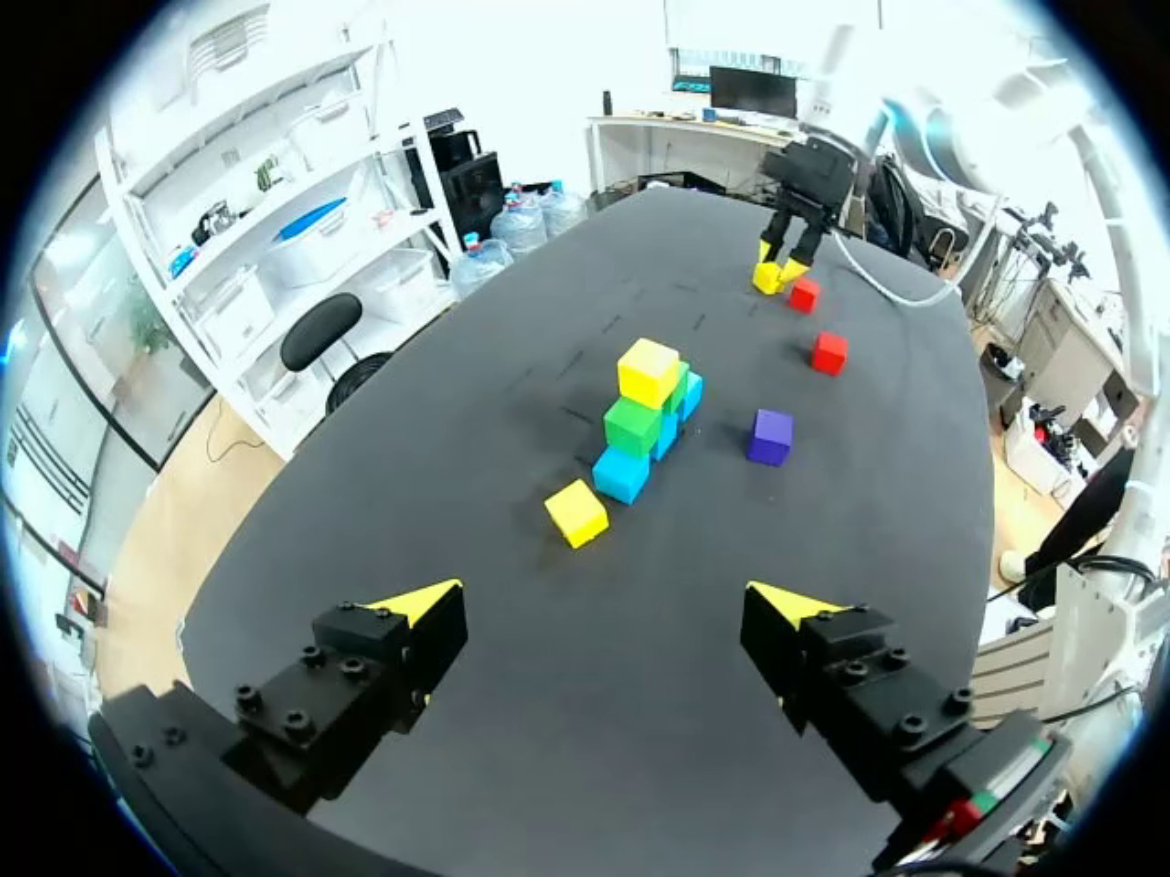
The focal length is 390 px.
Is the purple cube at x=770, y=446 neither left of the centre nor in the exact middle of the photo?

yes

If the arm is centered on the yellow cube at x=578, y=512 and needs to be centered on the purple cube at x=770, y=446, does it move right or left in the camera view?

right

